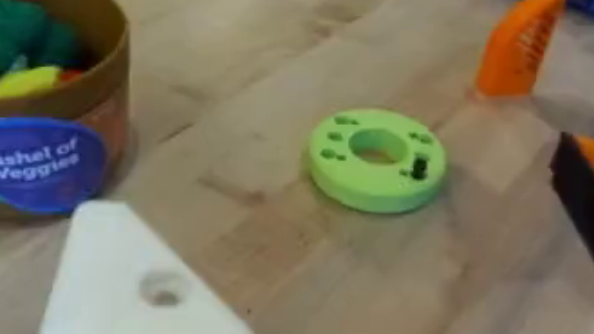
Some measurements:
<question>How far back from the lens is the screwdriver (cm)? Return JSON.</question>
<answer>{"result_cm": null}</answer>
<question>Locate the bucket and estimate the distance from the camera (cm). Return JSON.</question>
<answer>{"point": [2, 143], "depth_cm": 32.4}</answer>
